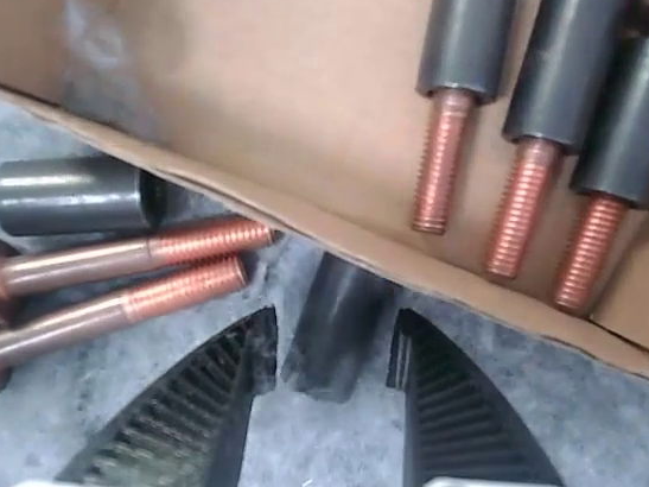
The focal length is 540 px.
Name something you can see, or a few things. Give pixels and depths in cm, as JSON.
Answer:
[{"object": "loose sleeve", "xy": [70, 196], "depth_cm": 12.9}, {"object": "cardboard box", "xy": [234, 27], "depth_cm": 13.8}, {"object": "dark sleeve", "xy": [337, 311], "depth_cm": 13.4}]

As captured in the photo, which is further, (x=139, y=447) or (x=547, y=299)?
(x=547, y=299)

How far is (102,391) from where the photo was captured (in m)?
0.147

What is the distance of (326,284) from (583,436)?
7.6 cm

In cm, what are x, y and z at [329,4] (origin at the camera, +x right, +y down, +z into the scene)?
(0.1, -6.1, 13.7)

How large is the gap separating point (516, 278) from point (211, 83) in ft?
0.306

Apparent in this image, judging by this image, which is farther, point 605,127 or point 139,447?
point 605,127

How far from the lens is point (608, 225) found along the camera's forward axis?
0.130m

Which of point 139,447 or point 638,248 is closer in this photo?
point 139,447

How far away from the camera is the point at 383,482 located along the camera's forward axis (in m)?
0.143

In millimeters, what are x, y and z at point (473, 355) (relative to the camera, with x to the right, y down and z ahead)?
(38, 29, 139)

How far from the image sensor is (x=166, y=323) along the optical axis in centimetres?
14.4

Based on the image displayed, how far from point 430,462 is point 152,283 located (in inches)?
3.31

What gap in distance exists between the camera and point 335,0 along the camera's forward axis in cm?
13.7

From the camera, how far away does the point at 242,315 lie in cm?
14.4

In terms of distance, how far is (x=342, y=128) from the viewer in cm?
13.9

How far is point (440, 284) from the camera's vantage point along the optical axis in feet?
0.350

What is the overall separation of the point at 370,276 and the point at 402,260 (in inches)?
0.82
